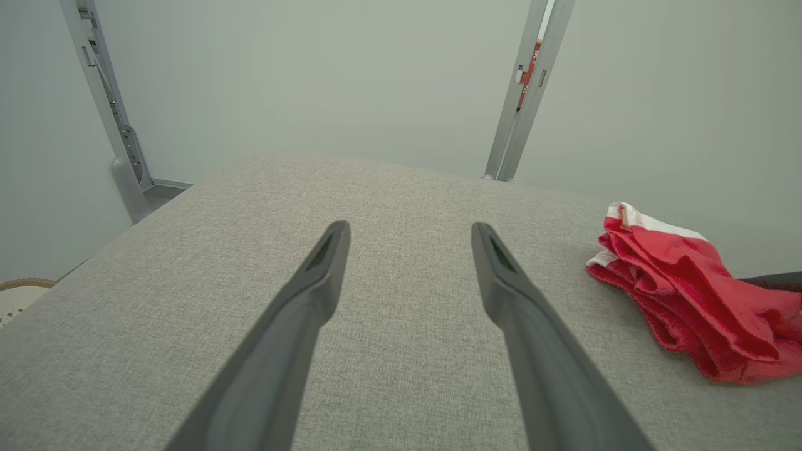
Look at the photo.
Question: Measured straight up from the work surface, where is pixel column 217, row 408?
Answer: ~0.14 m

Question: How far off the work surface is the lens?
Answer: ~0.20 m

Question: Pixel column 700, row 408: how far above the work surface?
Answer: ~0.00 m

